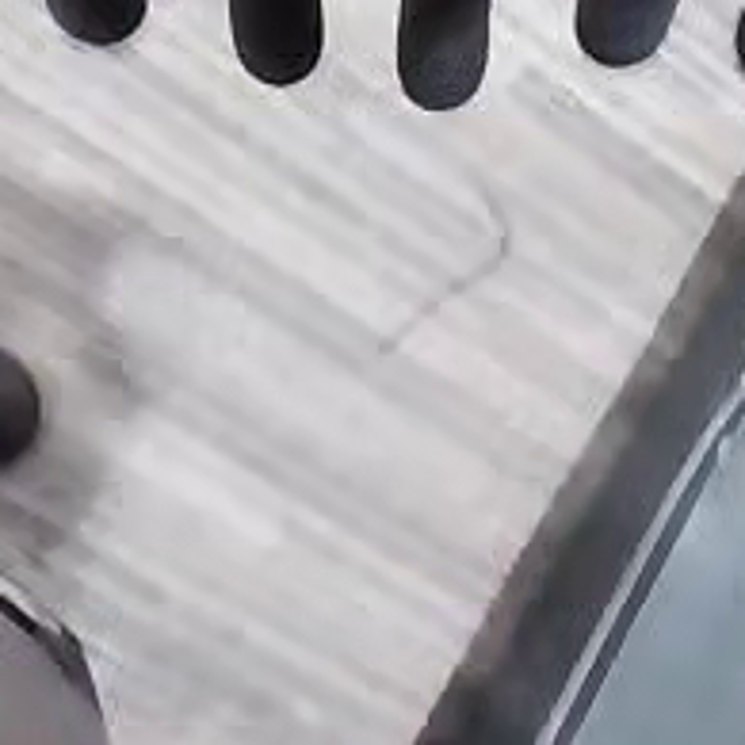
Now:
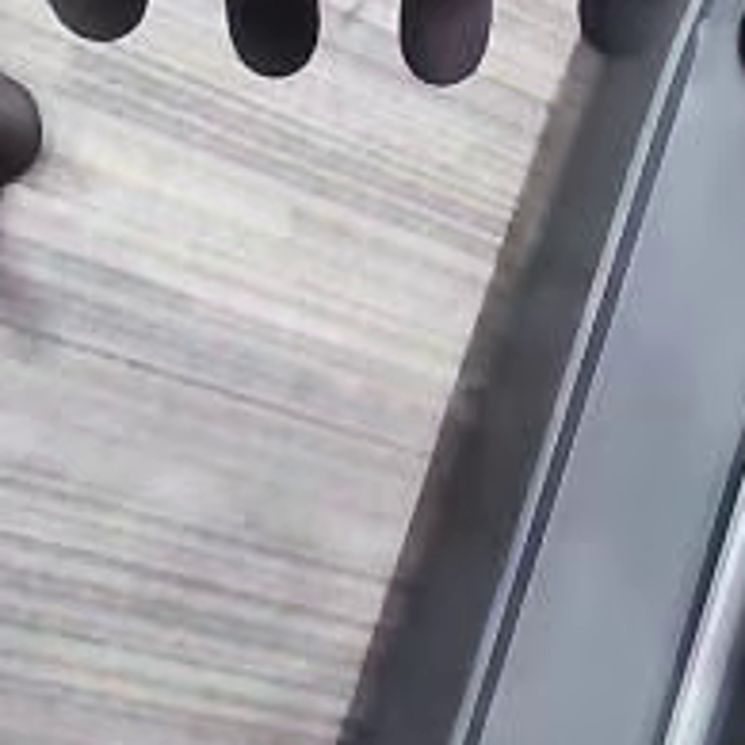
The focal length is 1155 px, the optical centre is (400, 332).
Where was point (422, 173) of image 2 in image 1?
[427, 510]
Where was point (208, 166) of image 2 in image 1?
[210, 465]
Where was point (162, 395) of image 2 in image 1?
[108, 691]
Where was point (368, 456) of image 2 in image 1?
out of view
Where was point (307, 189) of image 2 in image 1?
[306, 505]
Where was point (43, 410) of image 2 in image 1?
out of view
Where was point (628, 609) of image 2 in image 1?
out of view
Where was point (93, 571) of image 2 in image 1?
out of view
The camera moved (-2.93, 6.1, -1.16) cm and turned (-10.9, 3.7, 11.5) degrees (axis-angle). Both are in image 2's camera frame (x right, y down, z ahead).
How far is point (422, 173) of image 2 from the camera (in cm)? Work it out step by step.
In image 1: (427, 510)
Lens distortion: small
Corrected for the turn = (427, 510) rotated by (10.9, -3.7, -11.5) degrees = (365, 289)
Disparity in y = 289 - 173 = 116 px
Pixels from centre = 289 - 332 = -43 px
Depth = (focal length · move down - pixels from centre · move ahead) / disparity = (1155 · 6.1 - (-43) · (-1.16)) / 116 = (7045.5 - 49.88) / 116 = 6995.62 / 116 = 60.3 cm
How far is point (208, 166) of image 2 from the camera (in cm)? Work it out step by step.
In image 1: (210, 465)
Lens distortion: small
Corrected for the turn = (210, 465) rotated by (10.9, -3.7, -11.5) degrees = (143, 289)
Disparity in y = 289 - 166 = 123 px
Pixels from centre = 289 - 332 = -43 px
Depth = (focal length · move down - pixels from centre · move ahead) / disparity = (1155 · 6.1 - (-43) · (-1.16)) / 123 = (7045.5 - 49.88) / 123 = 6995.62 / 123 = 56.9 cm
